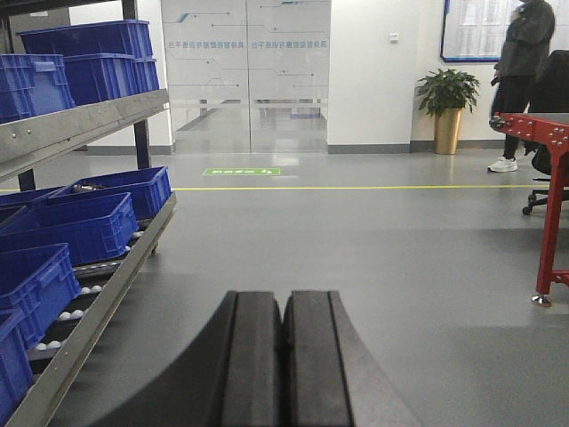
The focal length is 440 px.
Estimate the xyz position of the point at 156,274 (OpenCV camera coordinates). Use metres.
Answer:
(-0.601, 0.391, 2.189)

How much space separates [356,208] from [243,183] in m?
1.112

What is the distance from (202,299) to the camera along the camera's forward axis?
1.953 m

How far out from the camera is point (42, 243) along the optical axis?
1510 millimetres

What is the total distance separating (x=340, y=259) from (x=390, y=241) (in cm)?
40.2

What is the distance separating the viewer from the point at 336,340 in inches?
3.69

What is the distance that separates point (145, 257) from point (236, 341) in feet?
5.654

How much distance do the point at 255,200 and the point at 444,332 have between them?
189.1 cm

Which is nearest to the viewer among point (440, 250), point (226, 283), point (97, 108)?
point (97, 108)

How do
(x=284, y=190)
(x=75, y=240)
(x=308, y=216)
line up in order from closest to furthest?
(x=75, y=240), (x=308, y=216), (x=284, y=190)

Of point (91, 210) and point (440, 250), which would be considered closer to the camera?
point (91, 210)

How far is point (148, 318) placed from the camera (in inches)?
71.41

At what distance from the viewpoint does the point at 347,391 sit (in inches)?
3.15

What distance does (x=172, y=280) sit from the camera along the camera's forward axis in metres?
2.124

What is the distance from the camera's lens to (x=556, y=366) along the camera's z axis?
59.79 inches

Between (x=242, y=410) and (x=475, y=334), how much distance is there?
1858 mm

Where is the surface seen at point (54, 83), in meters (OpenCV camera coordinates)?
(-0.582, -0.295, 1.150)

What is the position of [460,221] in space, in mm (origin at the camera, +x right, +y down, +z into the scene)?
(1196, 164, 2886)

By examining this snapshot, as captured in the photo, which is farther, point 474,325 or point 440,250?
point 440,250

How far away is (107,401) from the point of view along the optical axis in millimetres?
1377

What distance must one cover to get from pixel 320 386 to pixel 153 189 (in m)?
1.993

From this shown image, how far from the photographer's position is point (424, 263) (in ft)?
7.488

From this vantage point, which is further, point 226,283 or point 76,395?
point 226,283
